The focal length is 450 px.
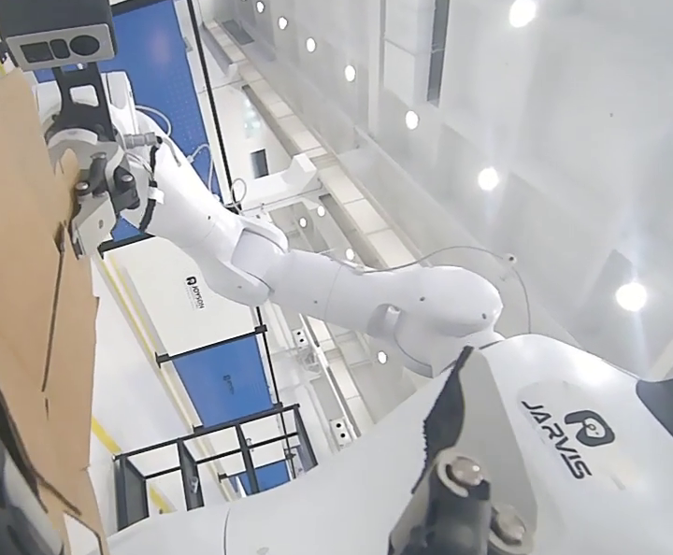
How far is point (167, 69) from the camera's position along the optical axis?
2.71m

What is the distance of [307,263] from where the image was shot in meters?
0.60

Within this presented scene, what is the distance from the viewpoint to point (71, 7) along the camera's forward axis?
0.24 meters

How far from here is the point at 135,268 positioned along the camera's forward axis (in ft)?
11.78

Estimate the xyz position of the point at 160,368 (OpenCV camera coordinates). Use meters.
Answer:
(-1.706, 0.887, 4.134)

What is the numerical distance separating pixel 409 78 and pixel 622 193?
246.5 cm

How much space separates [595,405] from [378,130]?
5.74 m

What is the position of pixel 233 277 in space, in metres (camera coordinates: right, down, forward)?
(-0.129, -0.001, 0.565)

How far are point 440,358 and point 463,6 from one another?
14.828 ft

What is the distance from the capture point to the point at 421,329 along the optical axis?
608 millimetres

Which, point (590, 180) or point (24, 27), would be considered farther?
point (590, 180)

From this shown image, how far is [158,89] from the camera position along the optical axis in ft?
9.00

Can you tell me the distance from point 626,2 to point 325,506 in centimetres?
389.1

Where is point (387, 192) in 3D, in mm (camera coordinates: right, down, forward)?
(595, -1023, 5934)

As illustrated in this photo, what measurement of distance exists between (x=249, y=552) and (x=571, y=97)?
4134 mm

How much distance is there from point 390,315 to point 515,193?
431.5 centimetres

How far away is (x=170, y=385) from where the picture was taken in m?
4.20

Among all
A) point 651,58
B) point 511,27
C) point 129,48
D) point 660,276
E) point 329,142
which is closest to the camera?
point 129,48

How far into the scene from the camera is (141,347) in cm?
366.7

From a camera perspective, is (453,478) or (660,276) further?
(660,276)

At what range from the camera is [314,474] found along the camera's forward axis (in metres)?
0.48

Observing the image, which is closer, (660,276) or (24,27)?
(24,27)

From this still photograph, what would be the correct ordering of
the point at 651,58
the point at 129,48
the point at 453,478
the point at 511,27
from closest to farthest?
1. the point at 453,478
2. the point at 129,48
3. the point at 651,58
4. the point at 511,27
